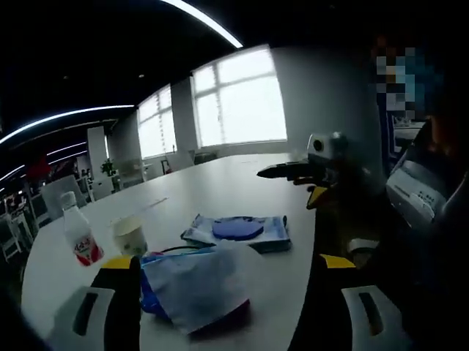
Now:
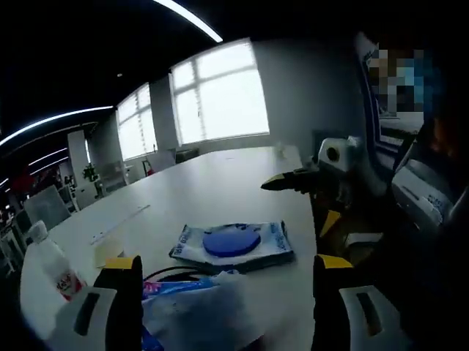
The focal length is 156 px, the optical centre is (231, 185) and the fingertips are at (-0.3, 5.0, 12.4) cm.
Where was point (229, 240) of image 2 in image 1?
[235, 228]
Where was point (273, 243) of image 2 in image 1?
[274, 233]
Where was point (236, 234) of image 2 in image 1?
[242, 224]
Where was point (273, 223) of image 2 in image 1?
[276, 217]
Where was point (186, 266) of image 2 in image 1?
[194, 246]
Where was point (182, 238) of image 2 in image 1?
[193, 224]
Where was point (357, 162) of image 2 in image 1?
[350, 159]
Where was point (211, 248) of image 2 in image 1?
[218, 233]
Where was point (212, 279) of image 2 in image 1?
[214, 246]
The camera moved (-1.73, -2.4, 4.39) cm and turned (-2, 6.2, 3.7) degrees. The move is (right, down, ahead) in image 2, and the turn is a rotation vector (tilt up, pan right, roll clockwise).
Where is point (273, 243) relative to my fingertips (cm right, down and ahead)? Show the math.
Same point in image 1: (274, 233)
Lens distortion: too large to triangulate
Depth by eye ≈ 25.1 cm
Right of the camera ≈ 7.3 cm
Down from the camera ≈ 10.2 cm
From the fingertips = (right, down, depth) - fingertips = (7.3, 10.2, 25.1) - (-0.3, 5.0, 12.4) = (7.6, 5.2, 12.7) cm
Would the fingertips close on that exact spot? no
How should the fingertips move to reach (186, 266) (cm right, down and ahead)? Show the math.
Same point in image 1: (194, 246)
Lens distortion: too large to triangulate
Depth by eye ≈ 24.8 cm
Right of the camera ≈ -8.2 cm
Down from the camera ≈ 14.8 cm
From the fingertips = (right, down, depth) - fingertips = (-8.2, 14.8, 24.8) - (-0.3, 5.0, 12.4) = (-7.9, 9.8, 12.4) cm
Would the fingertips close on that exact spot? no
